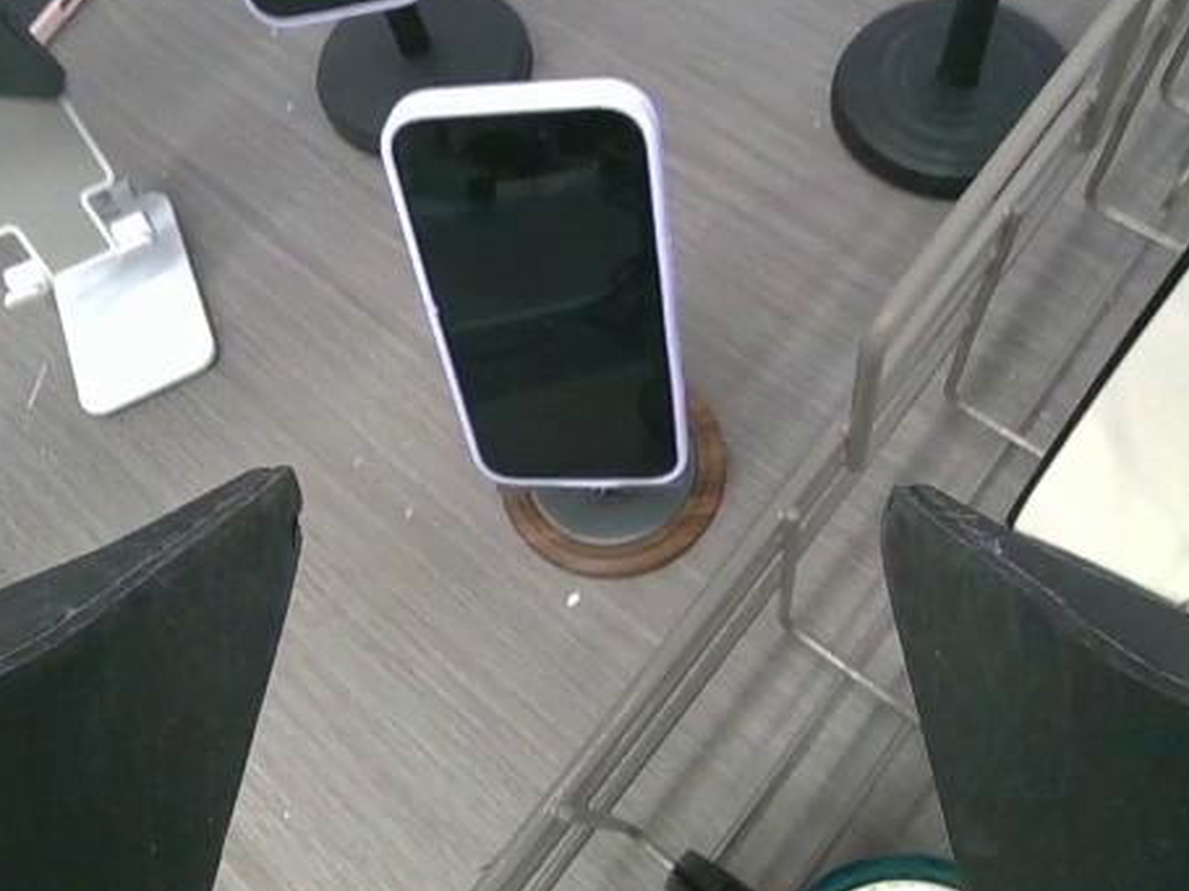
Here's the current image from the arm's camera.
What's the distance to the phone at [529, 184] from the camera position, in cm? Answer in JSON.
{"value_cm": 27.6}
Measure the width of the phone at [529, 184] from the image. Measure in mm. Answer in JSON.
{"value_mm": 74}
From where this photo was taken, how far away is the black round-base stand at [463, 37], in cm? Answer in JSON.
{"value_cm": 51.7}
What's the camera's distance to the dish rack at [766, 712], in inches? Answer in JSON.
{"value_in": 14.9}
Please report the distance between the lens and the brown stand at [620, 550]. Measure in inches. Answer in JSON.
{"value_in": 15.9}
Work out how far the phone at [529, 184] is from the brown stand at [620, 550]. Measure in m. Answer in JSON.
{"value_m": 0.177}
